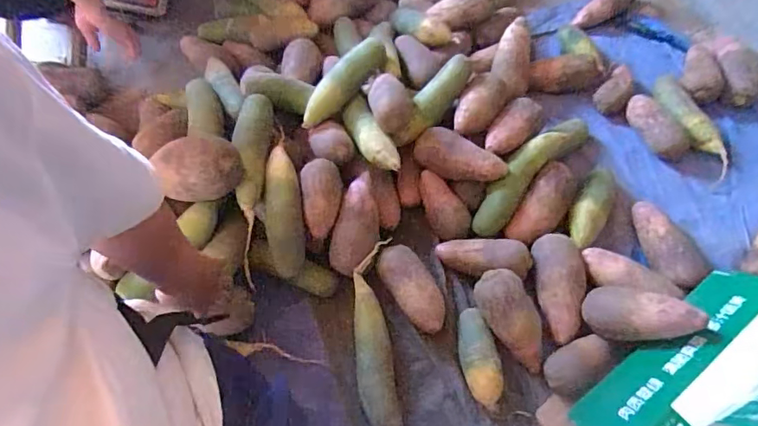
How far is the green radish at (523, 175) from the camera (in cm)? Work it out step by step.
Endpoints: (577, 118), (472, 231)
True size ~ 26.5 cm
Apparent size = sqrt((577 - 472)**2 + (231 - 118)**2) = 154 px
Focal length ~ 490 px
Distance from the camera = focal length * true size / apparent size = 490 * 26.5 / 154 = 84.3 cm
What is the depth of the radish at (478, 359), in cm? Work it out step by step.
Endpoints: (464, 309), (496, 410)
True size ~ 15.6 cm
Apparent size = sqrt((496 - 464)**2 + (410 - 309)**2) = 106 px
Distance from the camera = focal length * true size / apparent size = 490 * 15.6 / 106 = 72.1 cm
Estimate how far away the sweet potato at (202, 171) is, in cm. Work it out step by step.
Endpoints: (149, 161), (241, 161)
True size ~ 13.4 cm
Apparent size = 241 - 149 = 92 px
Distance from the camera = focal length * true size / apparent size = 490 * 13.4 / 92 = 71.4 cm
